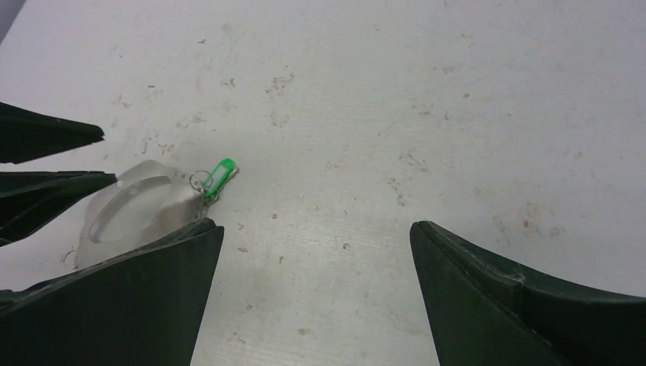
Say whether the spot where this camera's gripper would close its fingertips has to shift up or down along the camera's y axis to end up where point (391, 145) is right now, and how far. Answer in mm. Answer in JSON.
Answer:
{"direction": "up", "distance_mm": 54}

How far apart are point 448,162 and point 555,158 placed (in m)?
0.086

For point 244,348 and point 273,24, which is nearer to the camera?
point 244,348

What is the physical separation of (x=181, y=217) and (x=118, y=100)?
0.731 ft

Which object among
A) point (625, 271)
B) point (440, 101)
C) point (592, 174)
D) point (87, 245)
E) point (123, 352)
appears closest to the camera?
point (123, 352)

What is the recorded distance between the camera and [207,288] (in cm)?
13.1

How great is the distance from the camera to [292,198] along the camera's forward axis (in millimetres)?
330

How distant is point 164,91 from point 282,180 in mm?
226

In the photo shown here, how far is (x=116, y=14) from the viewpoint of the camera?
530 millimetres

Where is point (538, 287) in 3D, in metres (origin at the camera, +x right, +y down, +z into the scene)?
(0.046, 0.022, 0.069)

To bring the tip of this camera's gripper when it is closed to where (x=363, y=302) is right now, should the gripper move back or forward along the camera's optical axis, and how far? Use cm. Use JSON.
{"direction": "forward", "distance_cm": 12.9}

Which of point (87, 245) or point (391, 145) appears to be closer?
point (391, 145)

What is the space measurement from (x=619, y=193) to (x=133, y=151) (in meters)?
0.497

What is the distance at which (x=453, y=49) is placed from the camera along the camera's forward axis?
1.115 ft

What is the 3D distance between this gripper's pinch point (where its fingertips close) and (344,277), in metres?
0.156

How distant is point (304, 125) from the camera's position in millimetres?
357

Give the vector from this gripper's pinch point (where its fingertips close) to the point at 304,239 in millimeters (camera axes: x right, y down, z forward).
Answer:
(-12, 35, 163)

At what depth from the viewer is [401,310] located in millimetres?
268

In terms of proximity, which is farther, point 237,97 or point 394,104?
point 237,97

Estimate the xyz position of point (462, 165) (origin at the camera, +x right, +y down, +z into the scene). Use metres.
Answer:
(0.127, -0.015, 0.296)

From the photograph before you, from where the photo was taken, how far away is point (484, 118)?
0.305m

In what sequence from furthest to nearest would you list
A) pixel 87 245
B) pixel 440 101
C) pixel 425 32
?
pixel 87 245
pixel 425 32
pixel 440 101

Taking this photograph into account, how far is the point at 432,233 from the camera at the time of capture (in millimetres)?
119

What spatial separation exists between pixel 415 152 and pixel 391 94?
0.070 meters

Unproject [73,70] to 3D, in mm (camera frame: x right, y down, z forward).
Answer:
(-385, -174, 509)

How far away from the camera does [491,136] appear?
0.298 metres

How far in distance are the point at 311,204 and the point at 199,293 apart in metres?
0.205
